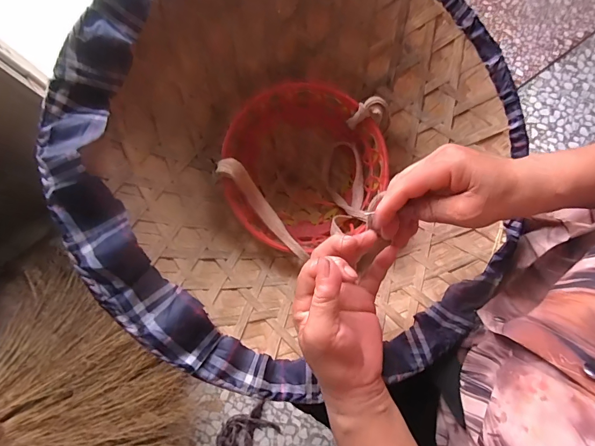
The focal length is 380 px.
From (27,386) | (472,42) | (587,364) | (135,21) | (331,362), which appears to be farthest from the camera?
(27,386)

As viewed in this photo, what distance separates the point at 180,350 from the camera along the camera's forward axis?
31.0cm

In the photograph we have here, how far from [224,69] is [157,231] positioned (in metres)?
0.18

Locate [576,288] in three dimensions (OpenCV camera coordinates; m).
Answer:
(0.186, 0.043, 0.240)

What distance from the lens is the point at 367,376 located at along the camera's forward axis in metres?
0.30

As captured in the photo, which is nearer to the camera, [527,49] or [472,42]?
[472,42]

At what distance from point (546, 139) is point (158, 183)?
2.767 ft

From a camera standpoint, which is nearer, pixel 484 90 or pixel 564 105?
pixel 484 90

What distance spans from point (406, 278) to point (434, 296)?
0.114ft

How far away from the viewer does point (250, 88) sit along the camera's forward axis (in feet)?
1.40

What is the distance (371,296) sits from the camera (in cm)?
34.2

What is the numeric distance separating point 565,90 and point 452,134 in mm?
660

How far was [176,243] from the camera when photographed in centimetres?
37.2

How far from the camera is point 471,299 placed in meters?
0.37

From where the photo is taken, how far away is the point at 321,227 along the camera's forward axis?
457 millimetres

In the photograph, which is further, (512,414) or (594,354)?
(512,414)

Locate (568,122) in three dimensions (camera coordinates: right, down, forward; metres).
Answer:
(0.621, -0.229, 0.828)

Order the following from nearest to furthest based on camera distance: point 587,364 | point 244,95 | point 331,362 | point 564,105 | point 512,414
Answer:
point 587,364, point 512,414, point 331,362, point 244,95, point 564,105

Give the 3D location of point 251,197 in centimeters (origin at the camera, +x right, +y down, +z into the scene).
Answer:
(-4.9, -2.7, 40.7)

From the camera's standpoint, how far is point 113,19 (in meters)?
0.32

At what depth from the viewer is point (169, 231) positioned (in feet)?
1.22

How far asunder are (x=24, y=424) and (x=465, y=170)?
745mm

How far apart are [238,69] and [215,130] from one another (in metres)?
0.07
